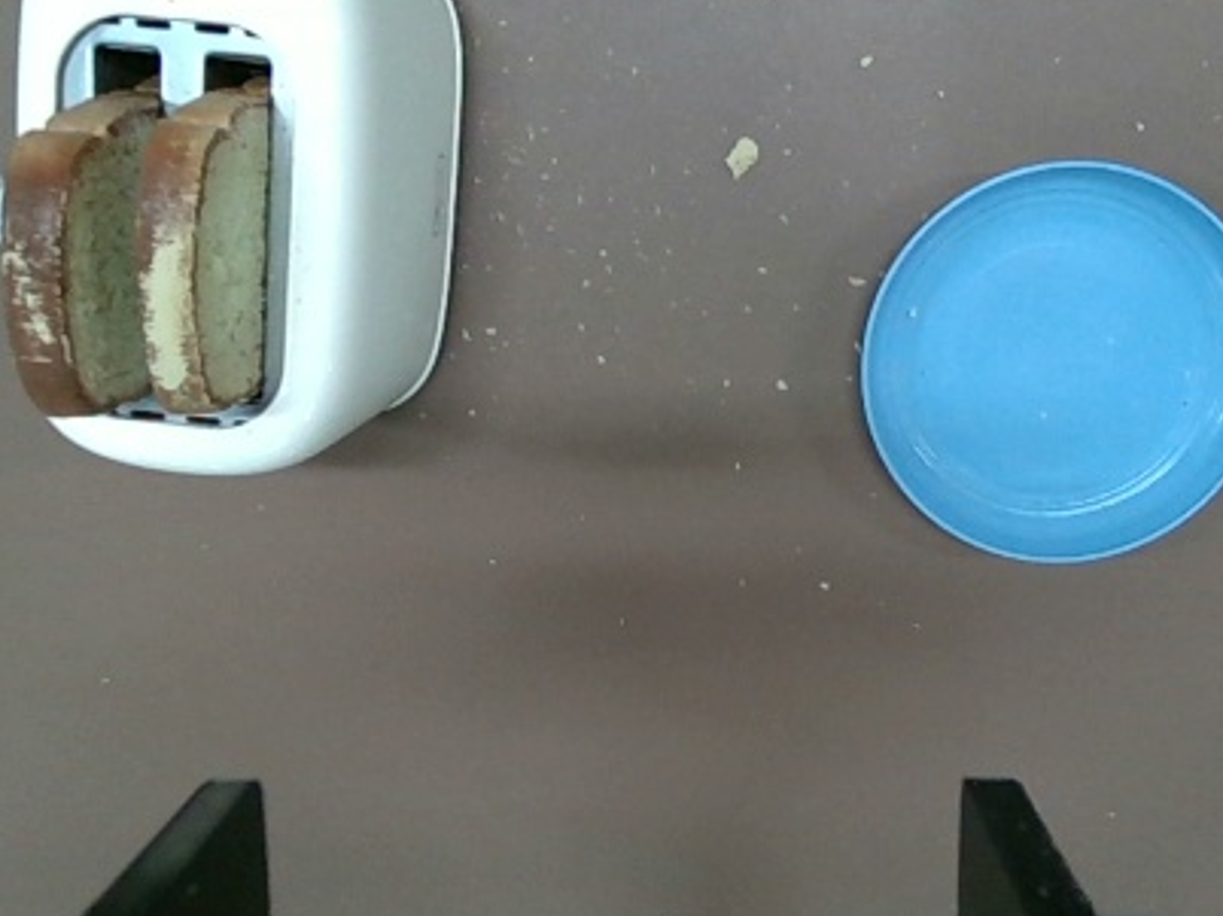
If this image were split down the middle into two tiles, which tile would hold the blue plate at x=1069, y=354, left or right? right
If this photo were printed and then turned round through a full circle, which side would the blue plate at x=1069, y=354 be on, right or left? right
